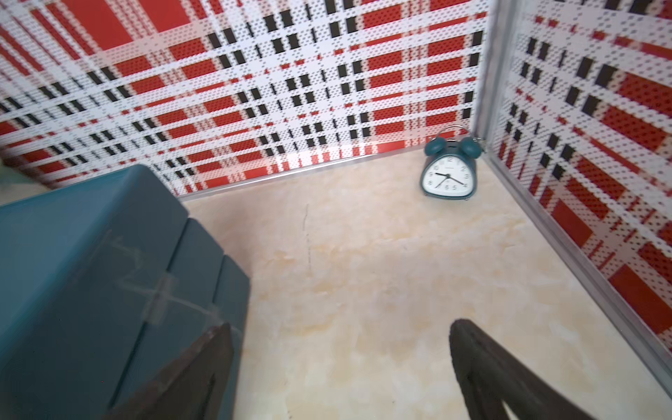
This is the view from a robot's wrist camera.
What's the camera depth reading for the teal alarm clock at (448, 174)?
0.383 metres
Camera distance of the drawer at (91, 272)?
0.163 metres
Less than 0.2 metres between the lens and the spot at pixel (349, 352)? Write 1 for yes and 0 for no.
0
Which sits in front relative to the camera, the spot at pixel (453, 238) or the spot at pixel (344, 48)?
The spot at pixel (453, 238)
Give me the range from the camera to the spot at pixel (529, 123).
0.419 metres
